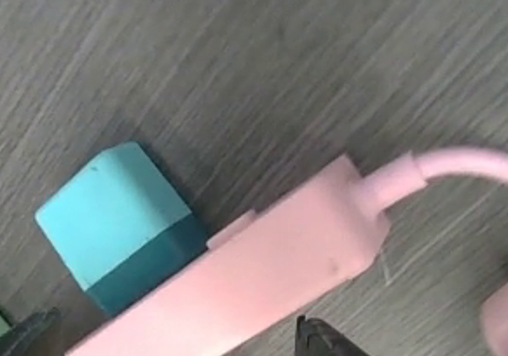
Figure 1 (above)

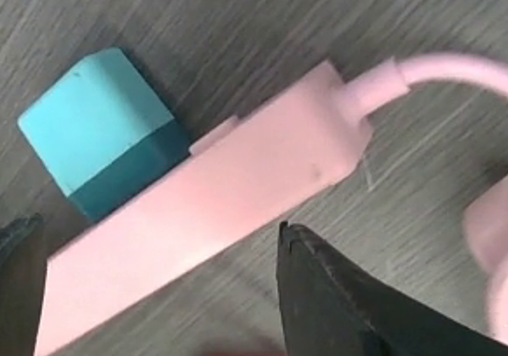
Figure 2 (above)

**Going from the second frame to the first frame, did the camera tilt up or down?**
up

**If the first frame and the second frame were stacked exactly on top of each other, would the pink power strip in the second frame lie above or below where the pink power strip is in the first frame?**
above

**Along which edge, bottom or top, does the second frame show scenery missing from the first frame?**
bottom

